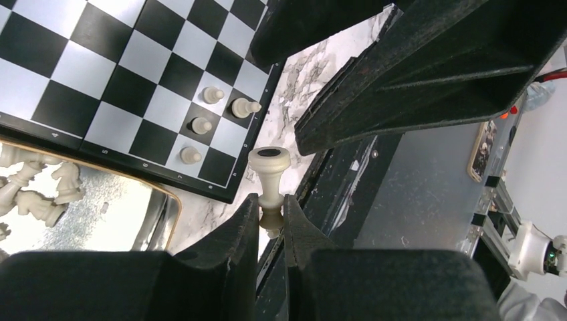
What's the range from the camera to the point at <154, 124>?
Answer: Roughly 25 cm from the viewpoint.
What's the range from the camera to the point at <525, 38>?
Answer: Roughly 9 cm from the viewpoint.
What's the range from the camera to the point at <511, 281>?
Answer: Roughly 98 cm from the viewpoint.
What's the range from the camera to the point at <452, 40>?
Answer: Roughly 9 cm from the viewpoint.
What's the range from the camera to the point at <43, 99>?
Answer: Roughly 20 cm from the viewpoint.
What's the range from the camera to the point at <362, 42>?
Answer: Roughly 41 cm from the viewpoint.
